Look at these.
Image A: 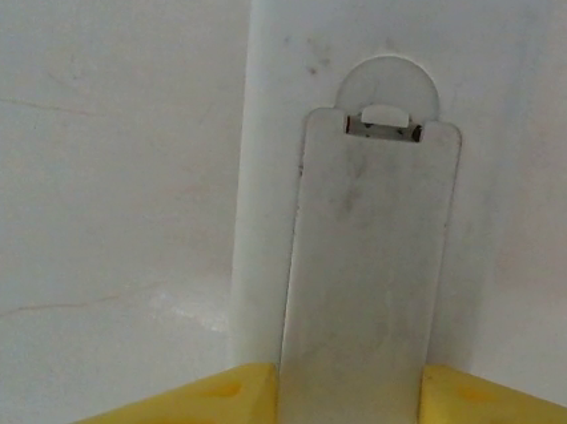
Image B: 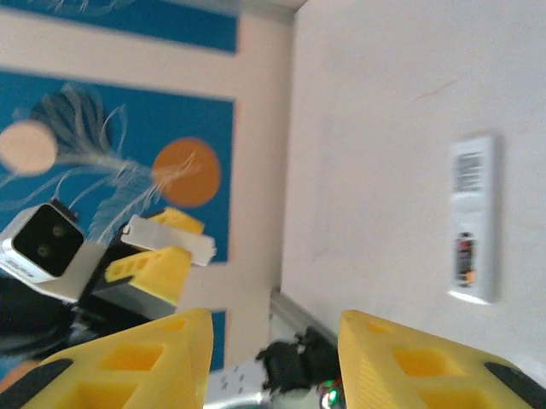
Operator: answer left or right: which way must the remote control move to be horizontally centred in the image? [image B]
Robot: left
